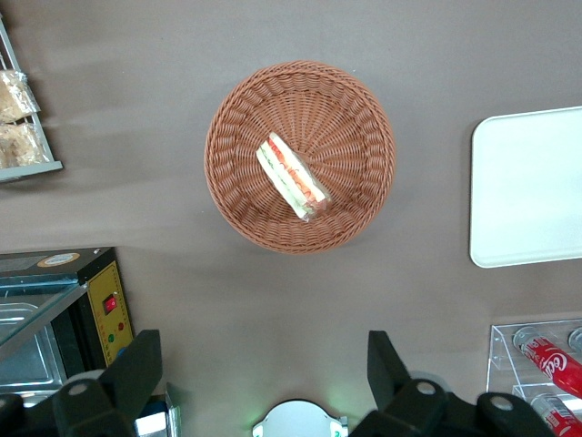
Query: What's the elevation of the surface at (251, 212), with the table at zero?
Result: 2.3cm
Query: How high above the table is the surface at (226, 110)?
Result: 5.3cm
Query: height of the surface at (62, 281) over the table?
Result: 12.7cm
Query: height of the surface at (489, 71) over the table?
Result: 0.0cm
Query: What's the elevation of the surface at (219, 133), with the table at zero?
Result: 4.7cm
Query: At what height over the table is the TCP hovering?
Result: 45.6cm
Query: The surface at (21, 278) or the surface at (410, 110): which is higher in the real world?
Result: The surface at (21, 278)
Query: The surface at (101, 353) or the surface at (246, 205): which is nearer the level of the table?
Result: The surface at (246, 205)
